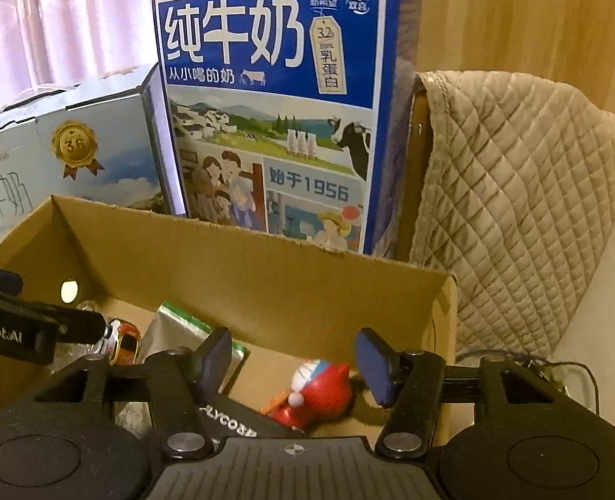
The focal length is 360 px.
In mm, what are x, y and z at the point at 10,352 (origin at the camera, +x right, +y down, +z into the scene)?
(-111, 39, 101)

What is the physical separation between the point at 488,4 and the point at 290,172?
30.5cm

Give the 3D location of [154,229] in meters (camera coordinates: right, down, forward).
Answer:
(-0.110, -0.015, 0.251)

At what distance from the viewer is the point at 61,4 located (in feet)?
2.634

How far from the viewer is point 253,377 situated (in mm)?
287

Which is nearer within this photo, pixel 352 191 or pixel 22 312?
pixel 22 312

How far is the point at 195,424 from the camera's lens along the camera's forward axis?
62 millimetres

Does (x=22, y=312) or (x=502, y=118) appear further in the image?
(x=502, y=118)

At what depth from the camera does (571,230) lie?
1.503 ft

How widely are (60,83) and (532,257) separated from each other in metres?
1.420

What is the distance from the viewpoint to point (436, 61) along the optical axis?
1.153ft

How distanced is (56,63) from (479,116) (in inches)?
50.76

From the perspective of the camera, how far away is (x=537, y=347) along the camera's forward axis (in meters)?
0.608

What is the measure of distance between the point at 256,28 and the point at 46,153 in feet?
0.698

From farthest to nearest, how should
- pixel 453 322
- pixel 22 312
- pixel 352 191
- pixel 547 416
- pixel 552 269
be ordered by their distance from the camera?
pixel 552 269 > pixel 352 191 > pixel 453 322 > pixel 22 312 > pixel 547 416

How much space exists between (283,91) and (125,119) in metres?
0.133

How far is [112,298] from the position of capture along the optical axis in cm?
34.4

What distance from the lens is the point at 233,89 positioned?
11.12 inches

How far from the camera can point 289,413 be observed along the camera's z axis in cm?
22.8

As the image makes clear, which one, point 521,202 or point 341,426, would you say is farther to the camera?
point 521,202

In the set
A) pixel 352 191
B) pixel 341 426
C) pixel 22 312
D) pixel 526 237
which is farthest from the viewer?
pixel 526 237

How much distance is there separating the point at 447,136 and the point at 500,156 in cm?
8.9

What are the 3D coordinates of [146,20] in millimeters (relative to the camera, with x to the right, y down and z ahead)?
(-518, -746, 947)
